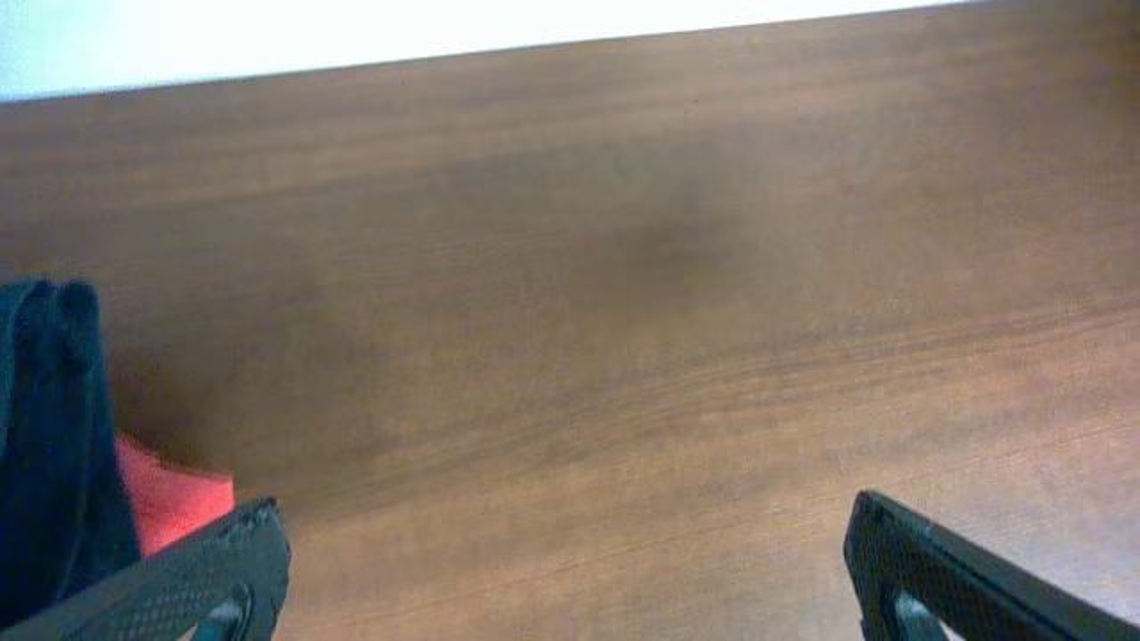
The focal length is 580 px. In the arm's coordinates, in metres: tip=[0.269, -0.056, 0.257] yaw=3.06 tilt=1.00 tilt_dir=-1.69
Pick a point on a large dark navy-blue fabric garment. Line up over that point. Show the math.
Large dark navy-blue fabric garment: at (68, 543)
Going straight down, the gripper lands at: (540, 626)
Error right in the picture ~ -0.188 m
Error up in the picture ~ 0.021 m
Picture right, in the arm's axes = (cos(yaw), sin(yaw)) = (cos(3.06), sin(3.06)) = (-0.997, 0.082)
Picture up, in the arm's axes = (-sin(yaw), cos(yaw)) = (-0.082, -0.997)
Move = error right * picture right + error up * picture up = -0.188 * (-0.997, 0.082) + 0.021 * (-0.082, -0.997) = (0.186, -0.036) m
Target = tip + move = (0.269, -0.056) + (0.186, -0.036) = (0.455, -0.092) m
Distance to move = sqrt(0.186**2 + (-0.036)**2) = 0.189 m
Lined up before the move (within 0.02 m)? 0.189 >= 0.02, so no
